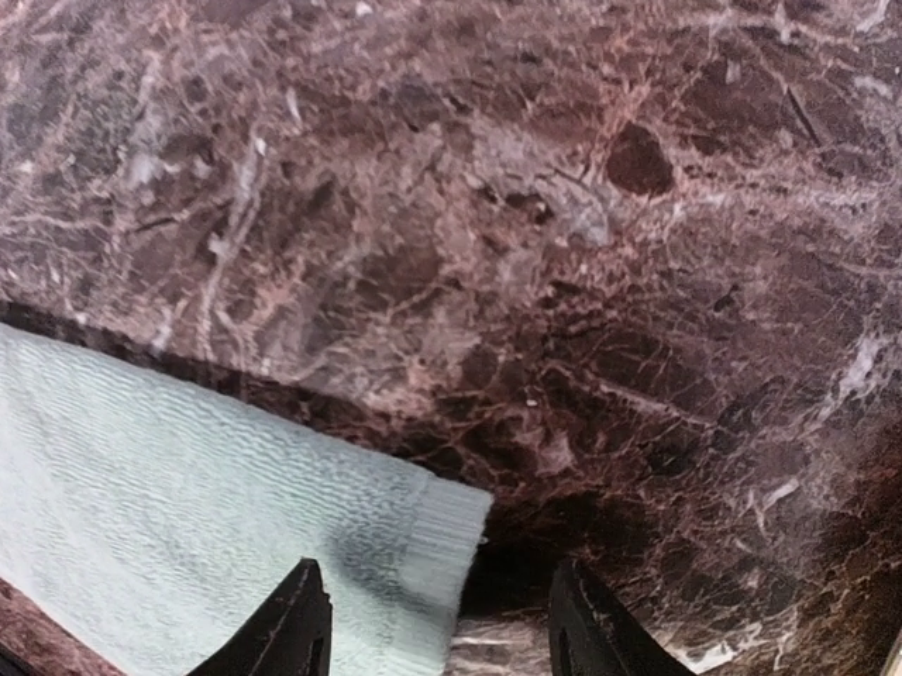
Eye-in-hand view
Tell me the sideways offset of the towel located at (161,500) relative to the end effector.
left by 7.6 centimetres
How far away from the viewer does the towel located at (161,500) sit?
roughly 11.3 centimetres
